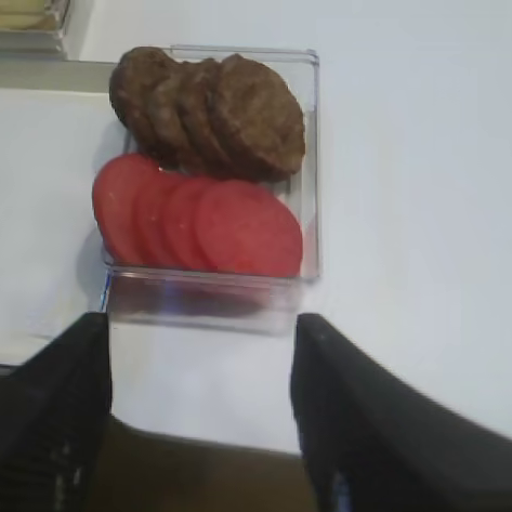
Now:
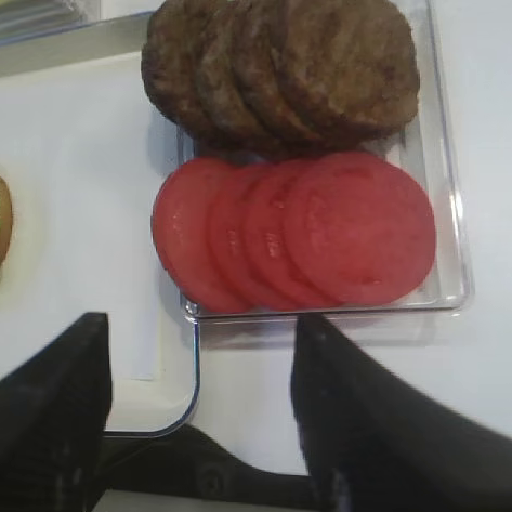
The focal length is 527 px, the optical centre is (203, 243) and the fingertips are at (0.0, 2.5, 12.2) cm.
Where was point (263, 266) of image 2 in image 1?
[174, 241]
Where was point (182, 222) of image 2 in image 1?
[117, 192]
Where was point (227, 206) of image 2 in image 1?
[153, 193]
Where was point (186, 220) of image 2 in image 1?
[121, 192]
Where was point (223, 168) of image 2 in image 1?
[155, 169]
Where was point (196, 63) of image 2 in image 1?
[151, 90]
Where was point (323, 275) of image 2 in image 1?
[217, 258]
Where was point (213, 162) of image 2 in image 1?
[148, 162]
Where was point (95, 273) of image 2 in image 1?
[23, 243]
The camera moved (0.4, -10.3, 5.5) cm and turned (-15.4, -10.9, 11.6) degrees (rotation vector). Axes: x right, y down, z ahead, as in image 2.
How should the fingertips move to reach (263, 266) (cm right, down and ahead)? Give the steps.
In image 1: (174, 241)
Lens distortion: small
Without the rotation = (174, 241) rotated by (15.4, 10.9, -11.6) degrees = (261, 91)
Parallax in y = 91 - 266 = -175 px
Pixels from centre = 91 - 243 = -152 px
Depth = (focal length * move down - pixels from centre * move ahead) / parallax = (527 * (-10.3) - (-152) * 5.5) / (-175) = (-5428.1 - (-836)) / (-175) = -4592.1 / (-175) = 26.2 cm
Right of the camera = (x - centre x) * depth / focal length = (263 - 203) * 26.2 / 527 = 3.0 cm
Down from the camera = (y - centre y) * depth / focal length = (266 - 243) * 26.2 / 527 = 1.1 cm
From the fingertips = (right, down, depth) - fingertips = (3.0, 1.1, 26.2) - (0.0, 2.5, 12.2) = (3.0, -1.4, 14.0) cm
Is that point where the fingertips would close? no
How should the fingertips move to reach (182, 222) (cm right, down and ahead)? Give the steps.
In image 1: (117, 192)
Lens distortion: small
Without the rotation = (117, 192) rotated by (15.4, 10.9, -11.6) degrees = (192, 53)
Parallax in y = 53 - 222 = -169 px
Pixels from centre = 53 - 243 = -190 px
Depth = (focal length * move down - pixels from centre * move ahead) / parallax = (527 * (-10.3) - (-190) * 5.5) / (-169) = (-5428.1 - (-1045)) / (-169) = -4383.1 / (-169) = 25.9 cm
Right of the camera = (x - centre x) * depth / focal length = (182 - 203) * 25.9 / 527 = -1.0 cm
Down from the camera = (y - centre y) * depth / focal length = (222 - 243) * 25.9 / 527 = -1.0 cm
From the fingertips = (right, down, depth) - fingertips = (-1.0, -1.0, 25.9) - (0.0, 2.5, 12.2) = (-1.0, -3.5, 13.7) cm
Is that point where the fingertips would close? no
